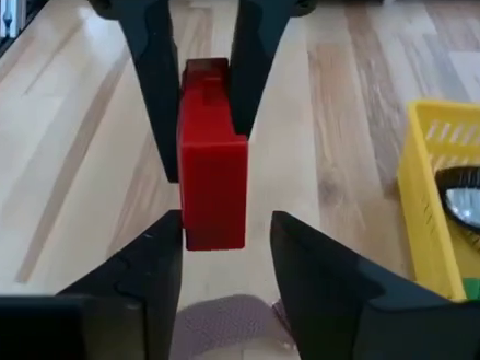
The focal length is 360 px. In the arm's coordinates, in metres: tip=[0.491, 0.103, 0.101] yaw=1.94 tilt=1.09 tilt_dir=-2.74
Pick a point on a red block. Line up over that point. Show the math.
Red block: at (211, 147)
Where the gripper would land: (228, 224)
Offset right in the picture ~ -0.004 m
Offset up in the picture ~ -0.003 m
Picture right, in the arm's axes = (cos(yaw), sin(yaw)) = (cos(1.94), sin(1.94)) = (-0.361, 0.933)
Picture up, in the arm's axes = (-sin(yaw), cos(yaw)) = (-0.933, -0.361)
Move = offset right * picture right + offset up * picture up = -0.004 * (-0.361, 0.933) + (-0.003) * (-0.933, -0.361) = (0.004, -0.003) m
New position = tip + move = (0.491, 0.103) + (0.004, -0.003) = (0.495, 0.100) m
Length of the move = sqrt(0.004**2 + (-0.003)**2) = 0.005 m
Lined up already (within 0.02 m)? 0.005 < 0.02, so yes
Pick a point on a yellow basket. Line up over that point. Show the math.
Yellow basket: at (461, 135)
Where the gripper would land: (228, 224)
Offset right in the picture ~ 0.153 m
Offset up in the picture ~ 0.102 m
Picture right, in the arm's axes = (cos(yaw), sin(yaw)) = (cos(1.94), sin(1.94)) = (-0.361, 0.933)
Picture up, in the arm's axes = (-sin(yaw), cos(yaw)) = (-0.933, -0.361)
Move = offset right * picture right + offset up * picture up = 0.153 * (-0.361, 0.933) + 0.102 * (-0.933, -0.361) = (-0.150, 0.106) m
New position = tip + move = (0.491, 0.103) + (-0.150, 0.106) = (0.341, 0.209) m
Length of the move = sqrt((-0.150)**2 + 0.106**2) = 0.184 m
Lined up already (within 0.02 m)? 0.184 >= 0.02, so no
